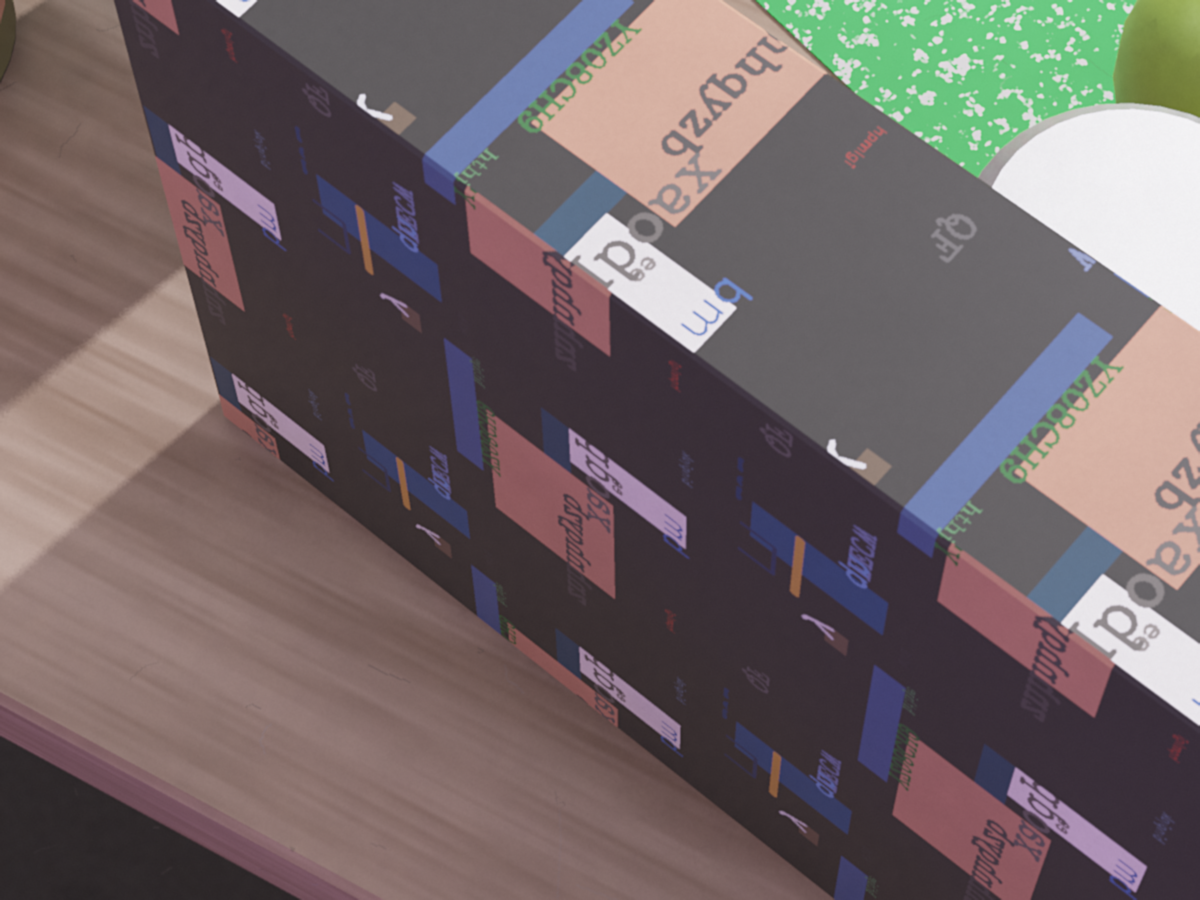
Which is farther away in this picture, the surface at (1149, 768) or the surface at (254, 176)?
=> the surface at (254, 176)
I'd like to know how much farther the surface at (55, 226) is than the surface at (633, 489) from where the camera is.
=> ~6.7 inches
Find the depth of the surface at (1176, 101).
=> ~26.5 inches
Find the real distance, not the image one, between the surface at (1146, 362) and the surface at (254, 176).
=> ~6.9 inches
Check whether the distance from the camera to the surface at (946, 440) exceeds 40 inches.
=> no
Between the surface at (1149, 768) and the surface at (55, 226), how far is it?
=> ~13.2 inches
